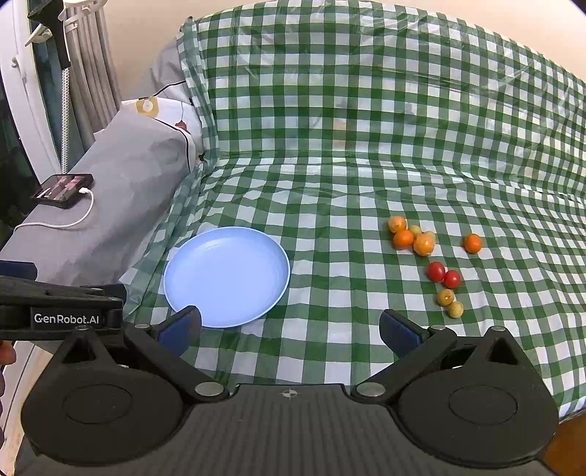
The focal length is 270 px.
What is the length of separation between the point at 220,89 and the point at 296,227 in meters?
0.412

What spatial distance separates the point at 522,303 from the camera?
0.344m

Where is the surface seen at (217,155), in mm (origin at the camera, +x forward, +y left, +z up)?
(639, 183, 223)

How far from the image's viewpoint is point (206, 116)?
1.946 ft

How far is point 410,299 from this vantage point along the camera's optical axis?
382 millimetres

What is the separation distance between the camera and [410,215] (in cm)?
50.8

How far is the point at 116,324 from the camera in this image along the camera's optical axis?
120mm

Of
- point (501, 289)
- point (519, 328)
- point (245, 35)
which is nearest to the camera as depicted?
point (519, 328)

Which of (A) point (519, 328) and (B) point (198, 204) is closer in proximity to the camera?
(A) point (519, 328)

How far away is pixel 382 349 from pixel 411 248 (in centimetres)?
20.5

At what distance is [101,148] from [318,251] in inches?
18.52

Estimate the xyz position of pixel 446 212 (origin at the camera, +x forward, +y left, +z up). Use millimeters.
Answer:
(507, -325, 69)

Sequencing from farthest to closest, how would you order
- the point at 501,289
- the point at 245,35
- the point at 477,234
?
the point at 245,35
the point at 477,234
the point at 501,289

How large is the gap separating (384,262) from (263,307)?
0.691 feet

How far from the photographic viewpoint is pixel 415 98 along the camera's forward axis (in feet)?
1.818

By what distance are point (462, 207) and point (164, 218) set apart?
2.065ft

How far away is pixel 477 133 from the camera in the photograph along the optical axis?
1.829 feet

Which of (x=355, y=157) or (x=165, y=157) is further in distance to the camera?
(x=355, y=157)

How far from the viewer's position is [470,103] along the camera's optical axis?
0.521 meters

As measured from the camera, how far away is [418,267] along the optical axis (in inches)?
16.70

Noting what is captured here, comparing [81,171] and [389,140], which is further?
[389,140]

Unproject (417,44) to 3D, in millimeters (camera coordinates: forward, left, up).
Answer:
(475, -303, 481)

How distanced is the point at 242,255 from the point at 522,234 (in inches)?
23.59
